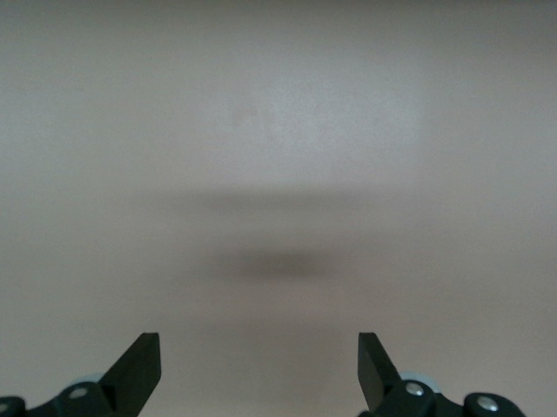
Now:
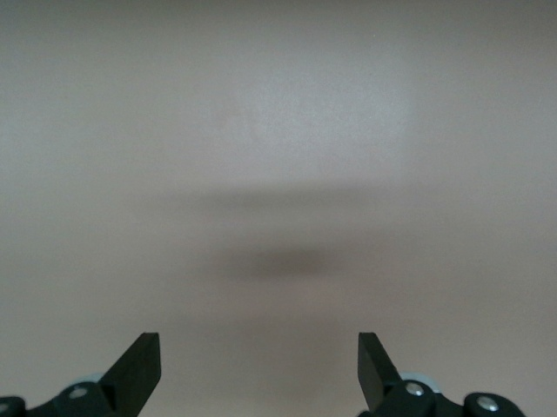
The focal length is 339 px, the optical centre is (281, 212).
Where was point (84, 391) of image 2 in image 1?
on the gripper
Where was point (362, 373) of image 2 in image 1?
on the gripper
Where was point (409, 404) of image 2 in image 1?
on the gripper
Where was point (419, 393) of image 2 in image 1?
on the gripper
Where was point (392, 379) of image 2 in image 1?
on the gripper
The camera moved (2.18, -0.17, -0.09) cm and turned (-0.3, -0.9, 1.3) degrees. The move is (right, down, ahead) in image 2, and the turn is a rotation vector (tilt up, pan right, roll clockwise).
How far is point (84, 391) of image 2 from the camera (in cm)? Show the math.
Match in image 1: it moves with the camera, so can't triangulate
Depth ≈ 10.2 cm
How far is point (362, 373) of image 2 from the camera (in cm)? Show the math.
Match in image 1: it moves with the camera, so can't triangulate
Depth ≈ 14.3 cm
